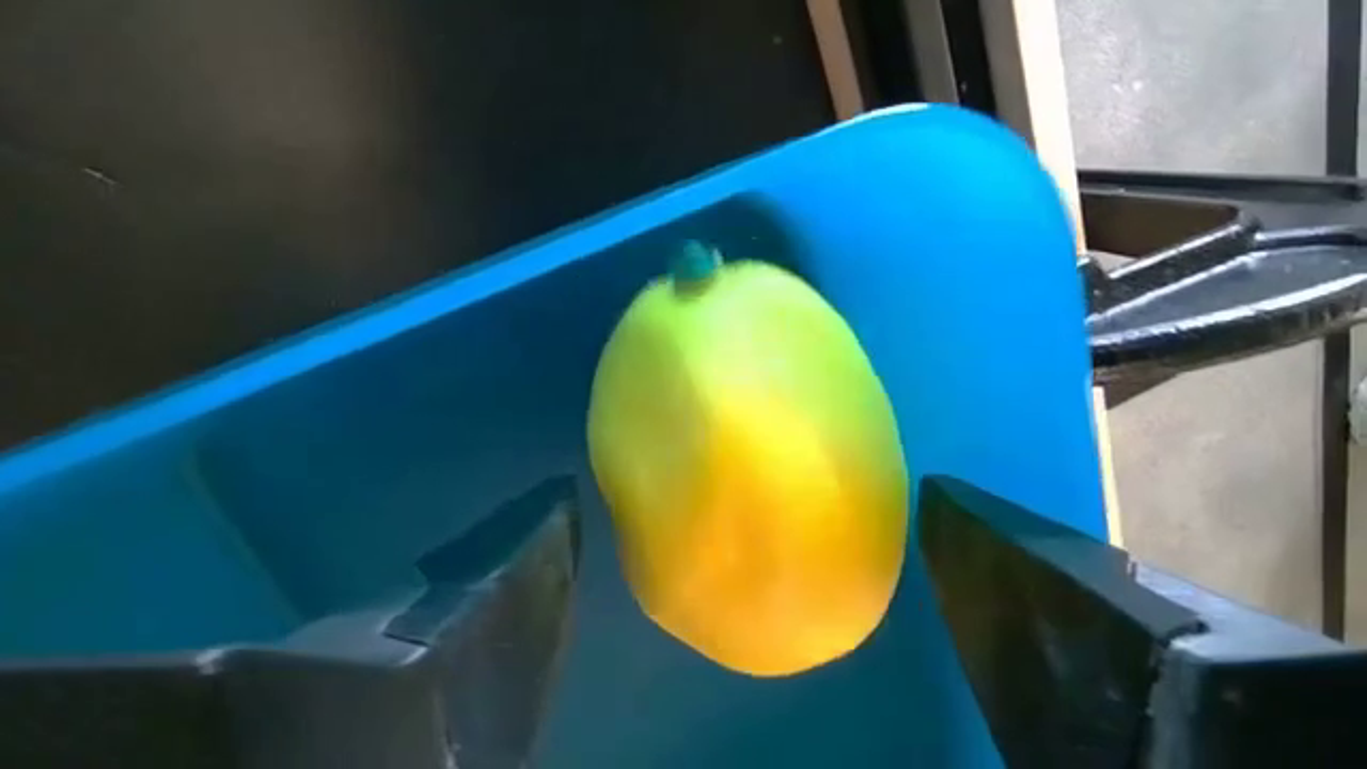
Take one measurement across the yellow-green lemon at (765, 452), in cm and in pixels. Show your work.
True span ≈ 4.4 cm
Opposite edges: (608, 503), (891, 412)
Span in pixels = √((891 - 608)² + (503 - 412)²) = 297 px
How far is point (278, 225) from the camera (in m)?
0.110
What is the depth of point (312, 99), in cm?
10.6
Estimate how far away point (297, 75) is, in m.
0.105
